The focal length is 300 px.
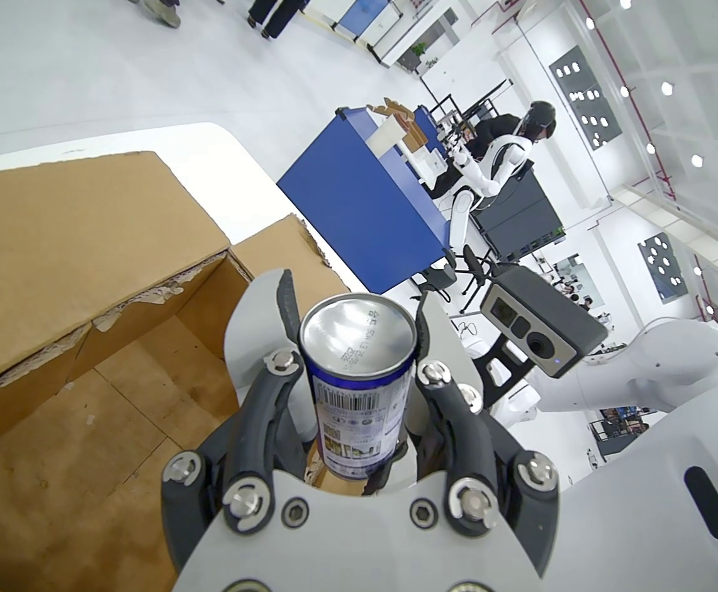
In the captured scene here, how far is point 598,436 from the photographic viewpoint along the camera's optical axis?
4921 millimetres

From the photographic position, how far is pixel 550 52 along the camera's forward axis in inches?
200.66

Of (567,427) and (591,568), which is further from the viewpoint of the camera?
(567,427)

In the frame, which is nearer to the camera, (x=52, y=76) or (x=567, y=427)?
(x=52, y=76)

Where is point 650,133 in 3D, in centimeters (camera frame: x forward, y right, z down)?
(487.0, 509.5, -284.0)

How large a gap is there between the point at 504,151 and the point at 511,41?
198.58 inches

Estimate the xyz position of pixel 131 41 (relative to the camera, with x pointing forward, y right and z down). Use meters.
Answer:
(1.632, -1.332, -1.492)

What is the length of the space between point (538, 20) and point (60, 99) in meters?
7.13

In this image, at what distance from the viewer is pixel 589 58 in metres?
4.92

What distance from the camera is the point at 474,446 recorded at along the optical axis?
0.07m

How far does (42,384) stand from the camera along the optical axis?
0.22 m

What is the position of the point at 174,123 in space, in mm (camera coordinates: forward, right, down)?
(1581, -998, -934)

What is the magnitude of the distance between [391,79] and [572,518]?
259.77 inches

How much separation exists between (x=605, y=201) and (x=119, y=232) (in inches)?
289.38

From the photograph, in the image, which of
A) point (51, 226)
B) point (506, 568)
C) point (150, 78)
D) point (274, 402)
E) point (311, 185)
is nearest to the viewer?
point (506, 568)

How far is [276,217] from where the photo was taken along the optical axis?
67.9cm

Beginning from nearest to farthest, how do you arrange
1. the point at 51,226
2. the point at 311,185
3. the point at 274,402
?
the point at 274,402, the point at 51,226, the point at 311,185

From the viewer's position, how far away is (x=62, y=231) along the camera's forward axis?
0.20 metres

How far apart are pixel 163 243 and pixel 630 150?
7487mm

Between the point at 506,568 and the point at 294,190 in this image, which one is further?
the point at 294,190

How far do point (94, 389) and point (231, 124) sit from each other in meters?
2.15

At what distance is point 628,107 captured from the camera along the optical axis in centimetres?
490.7

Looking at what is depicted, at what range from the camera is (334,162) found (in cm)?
103.5
